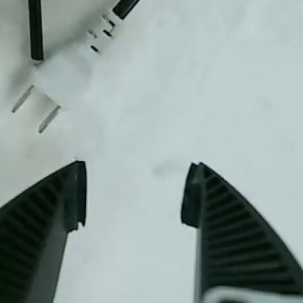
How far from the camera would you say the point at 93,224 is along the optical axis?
0.628ft

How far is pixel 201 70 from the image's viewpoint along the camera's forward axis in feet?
0.554

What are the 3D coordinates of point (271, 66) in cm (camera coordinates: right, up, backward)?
(4.7, 3.3, -17.0)

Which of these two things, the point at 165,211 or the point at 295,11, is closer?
the point at 295,11

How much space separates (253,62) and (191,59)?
0.024 meters

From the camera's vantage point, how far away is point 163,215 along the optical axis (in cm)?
19.2

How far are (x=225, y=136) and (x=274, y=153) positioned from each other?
2.3 cm

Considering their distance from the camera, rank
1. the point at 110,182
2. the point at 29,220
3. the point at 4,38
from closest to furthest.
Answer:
the point at 29,220 → the point at 4,38 → the point at 110,182

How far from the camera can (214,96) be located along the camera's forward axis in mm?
173

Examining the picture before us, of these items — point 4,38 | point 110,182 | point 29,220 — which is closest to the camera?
point 29,220

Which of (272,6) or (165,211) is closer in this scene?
(272,6)

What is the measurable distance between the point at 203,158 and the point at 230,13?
6.0 cm

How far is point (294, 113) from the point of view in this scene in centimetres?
17.9

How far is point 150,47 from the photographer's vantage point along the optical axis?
164 mm

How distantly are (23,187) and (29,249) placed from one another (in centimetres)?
8.9

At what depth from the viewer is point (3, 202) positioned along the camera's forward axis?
182 mm

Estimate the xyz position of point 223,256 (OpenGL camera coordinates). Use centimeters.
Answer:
(1.6, -2.3, -9.6)

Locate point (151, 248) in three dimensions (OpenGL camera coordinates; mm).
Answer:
(0, -44, -199)

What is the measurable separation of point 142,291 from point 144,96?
0.097 metres

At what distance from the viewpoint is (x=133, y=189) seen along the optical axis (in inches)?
7.31

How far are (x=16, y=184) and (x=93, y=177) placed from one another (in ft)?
0.108

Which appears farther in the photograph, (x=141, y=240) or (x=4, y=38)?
(x=141, y=240)

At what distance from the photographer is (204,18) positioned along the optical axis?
16.2 centimetres
